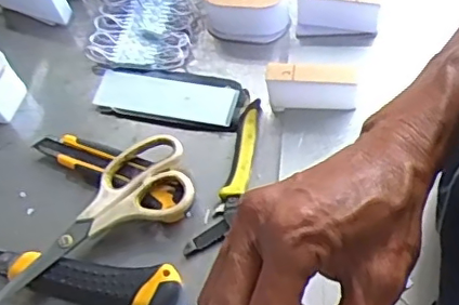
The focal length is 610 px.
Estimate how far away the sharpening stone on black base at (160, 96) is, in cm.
57.8
